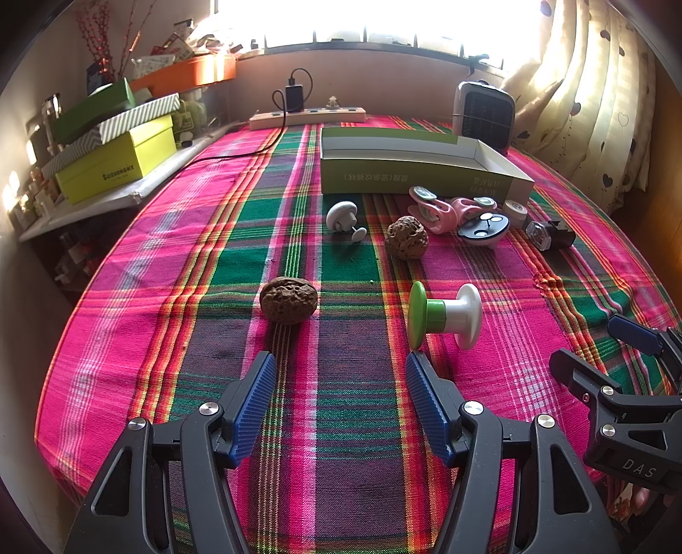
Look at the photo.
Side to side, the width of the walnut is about 3.0 centimeters.
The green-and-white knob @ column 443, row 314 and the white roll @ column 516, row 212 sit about 16.9 centimeters from each other.
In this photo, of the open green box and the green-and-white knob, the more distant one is the open green box.
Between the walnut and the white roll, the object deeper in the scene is the white roll.
